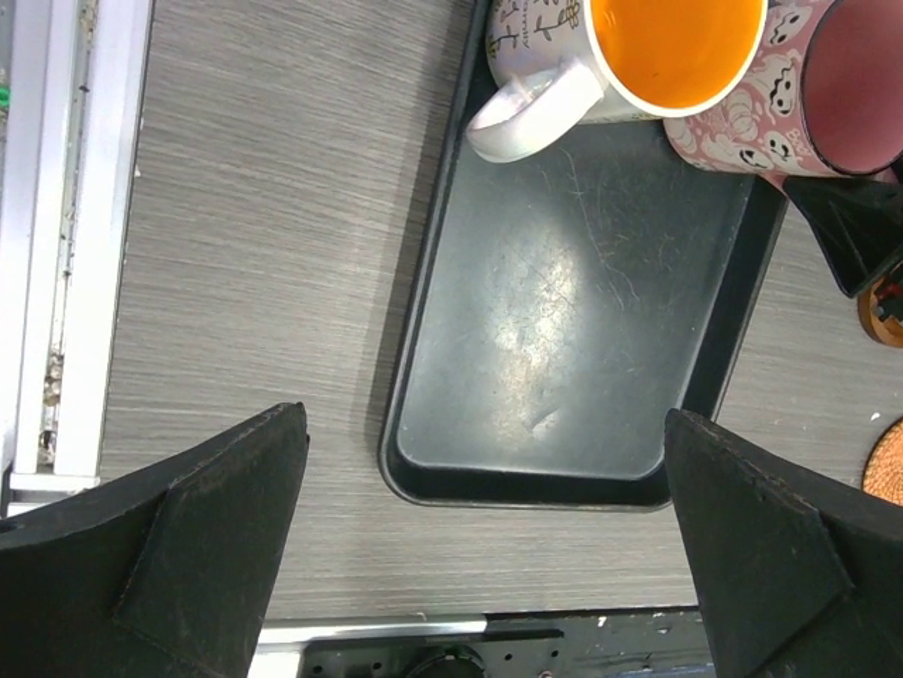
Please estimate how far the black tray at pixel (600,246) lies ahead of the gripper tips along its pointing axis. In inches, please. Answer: ~8.7 in.
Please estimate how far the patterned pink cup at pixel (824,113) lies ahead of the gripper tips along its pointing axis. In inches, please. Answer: ~7.8 in.
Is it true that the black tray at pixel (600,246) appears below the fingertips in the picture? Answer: No.
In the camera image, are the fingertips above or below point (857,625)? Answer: Above.
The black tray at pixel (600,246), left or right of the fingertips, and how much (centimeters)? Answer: Right by 7.2 cm.
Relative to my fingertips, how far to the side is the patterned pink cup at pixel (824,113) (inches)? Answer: Right by 6.6 in.
